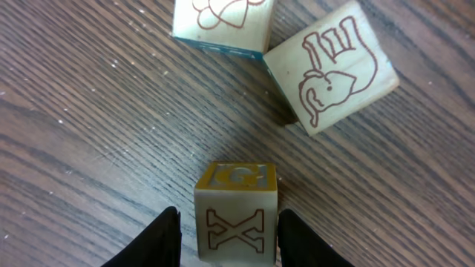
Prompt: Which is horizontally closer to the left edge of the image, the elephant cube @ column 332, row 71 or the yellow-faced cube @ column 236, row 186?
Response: the yellow-faced cube

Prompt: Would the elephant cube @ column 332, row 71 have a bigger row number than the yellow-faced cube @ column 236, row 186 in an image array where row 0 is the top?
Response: no

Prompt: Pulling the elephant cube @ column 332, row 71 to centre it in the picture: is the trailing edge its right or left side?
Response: right

